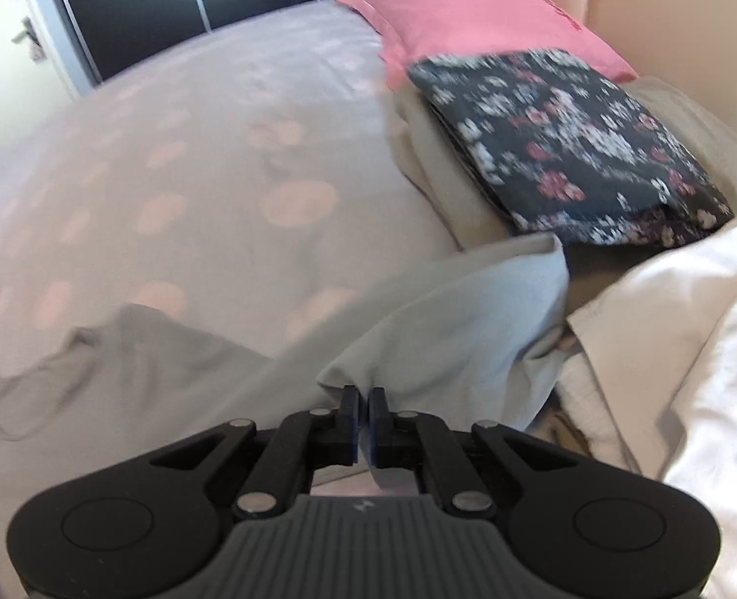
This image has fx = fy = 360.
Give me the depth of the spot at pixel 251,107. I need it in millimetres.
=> The camera is 531 mm from the spot at pixel 251,107.
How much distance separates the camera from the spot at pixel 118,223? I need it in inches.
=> Approximately 16.1 in.
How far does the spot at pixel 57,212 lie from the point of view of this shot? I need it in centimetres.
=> Looks like 46.7 cm.
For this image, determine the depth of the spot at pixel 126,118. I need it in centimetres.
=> Roughly 64.1 cm.
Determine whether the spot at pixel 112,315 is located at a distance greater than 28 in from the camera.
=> no
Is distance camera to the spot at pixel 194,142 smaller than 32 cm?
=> no
